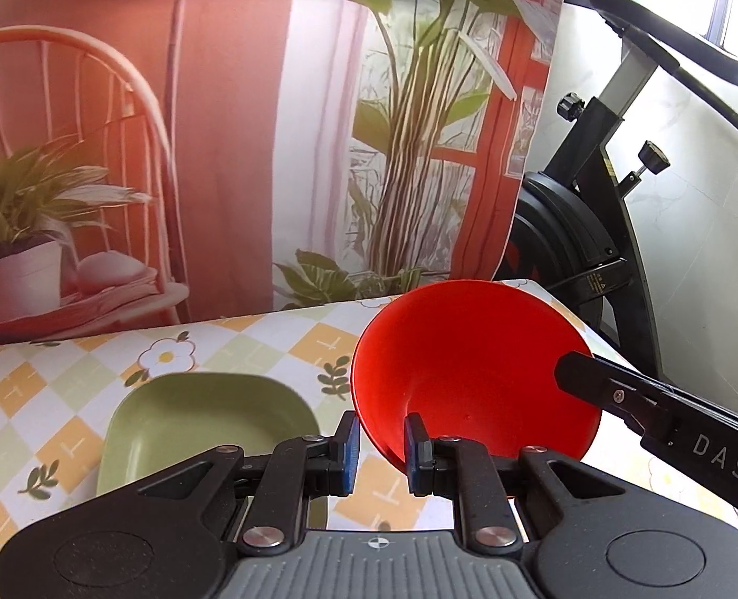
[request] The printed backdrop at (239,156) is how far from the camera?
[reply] 39.3 cm
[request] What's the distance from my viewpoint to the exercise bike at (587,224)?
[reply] 59.8 cm
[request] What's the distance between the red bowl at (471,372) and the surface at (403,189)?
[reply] 36.5 cm
